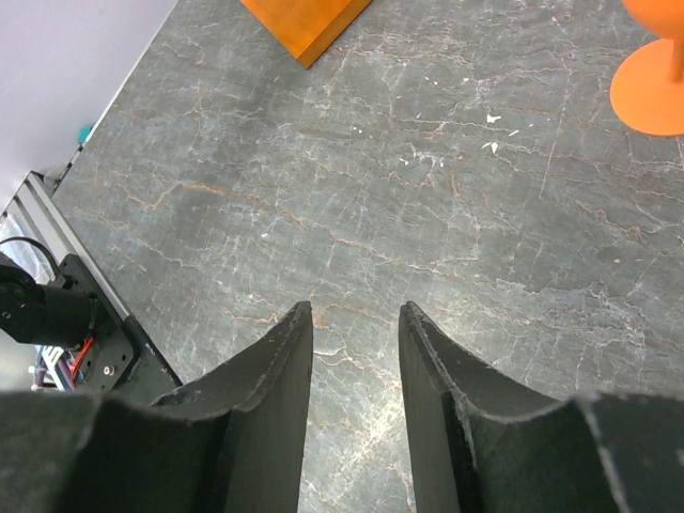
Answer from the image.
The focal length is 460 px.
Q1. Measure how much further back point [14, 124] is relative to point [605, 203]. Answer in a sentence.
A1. Seen from the camera, point [14, 124] lies further off than point [605, 203] by about 14.1 in.

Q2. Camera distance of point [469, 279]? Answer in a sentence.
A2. The distance between the camera and point [469, 279] comes out to 13.1 in.

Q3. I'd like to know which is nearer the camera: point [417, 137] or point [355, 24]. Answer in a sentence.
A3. Of point [417, 137] and point [355, 24], the shallower in depth is point [417, 137].

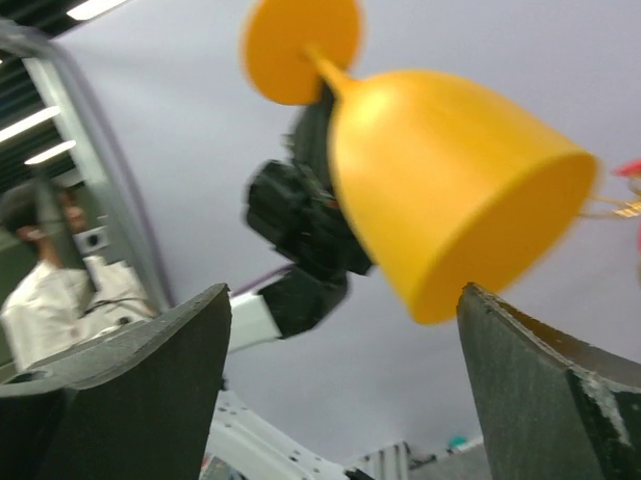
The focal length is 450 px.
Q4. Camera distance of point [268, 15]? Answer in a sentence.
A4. The distance between the camera and point [268, 15] comes out to 11.8 in.

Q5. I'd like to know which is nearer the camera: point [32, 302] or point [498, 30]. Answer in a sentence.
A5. Of point [32, 302] and point [498, 30], the shallower in depth is point [498, 30].

